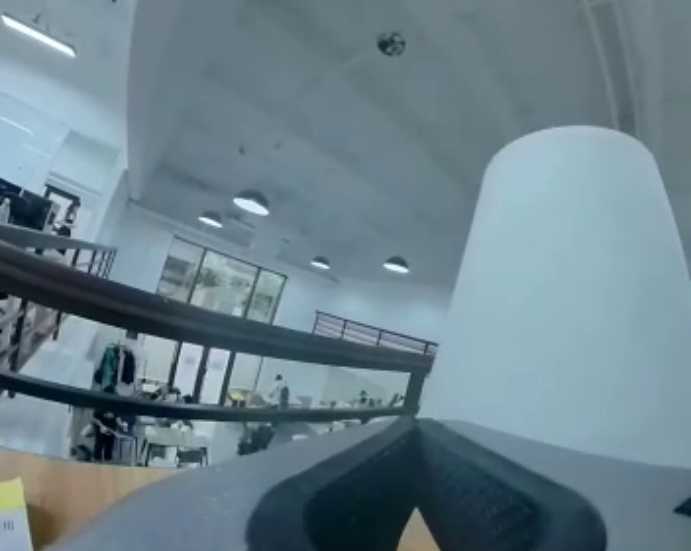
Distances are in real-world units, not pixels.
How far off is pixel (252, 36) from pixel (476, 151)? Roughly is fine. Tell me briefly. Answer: The distance is about 3.1 m.
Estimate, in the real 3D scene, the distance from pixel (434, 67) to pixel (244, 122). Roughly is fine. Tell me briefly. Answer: ~3.2 m
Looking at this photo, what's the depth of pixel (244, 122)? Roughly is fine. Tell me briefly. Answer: 4.5 m.
